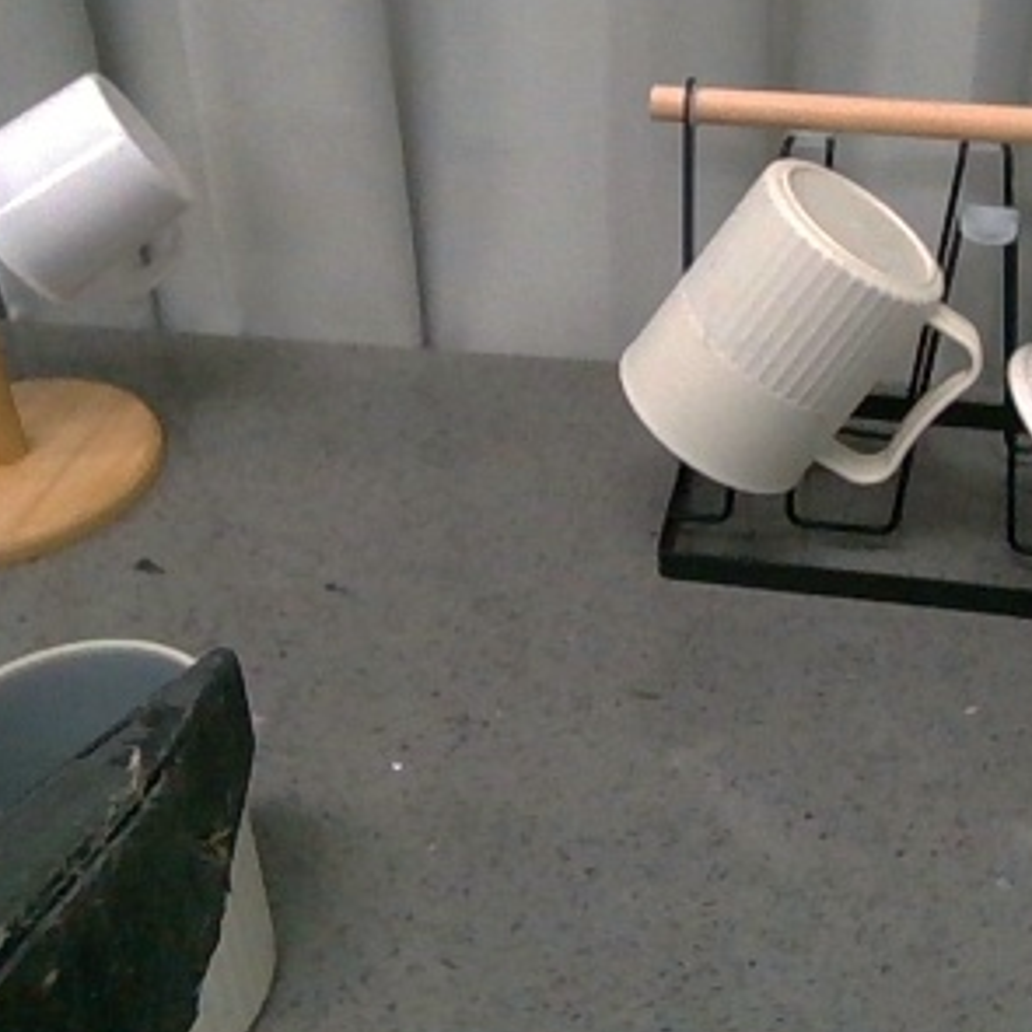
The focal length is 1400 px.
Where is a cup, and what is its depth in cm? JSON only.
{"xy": [806, 302], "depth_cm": 46.5}
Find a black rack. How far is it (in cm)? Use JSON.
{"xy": [977, 529], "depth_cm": 57.0}
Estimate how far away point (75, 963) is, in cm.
7.5
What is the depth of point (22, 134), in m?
0.526
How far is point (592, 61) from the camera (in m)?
0.614
